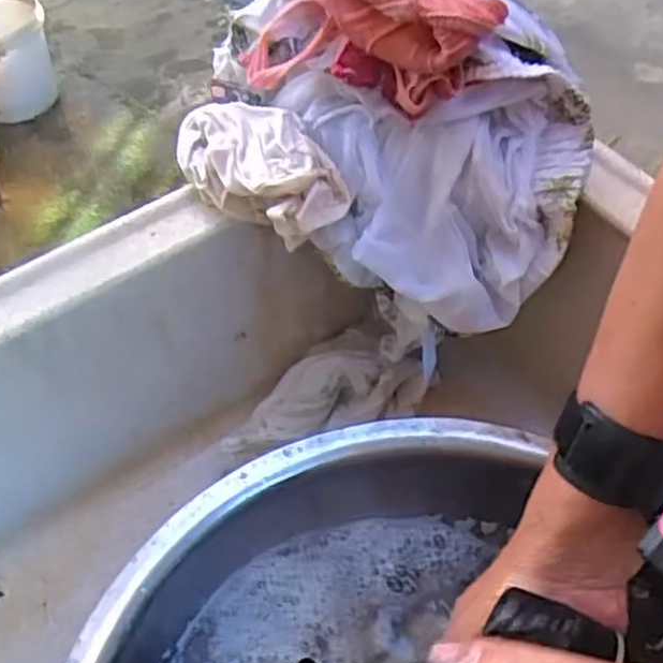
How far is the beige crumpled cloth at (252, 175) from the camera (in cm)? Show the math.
Endpoints: (204, 106), (311, 238)
Physical size ≈ 9.9 cm
Size in the image = √((311 - 204)² + (238 - 106)²) = 170 px
Focal length ≈ 770 px
Depth = focal length × physical size / size in the image = 770 × 9.9 / 170 = 44.8 cm
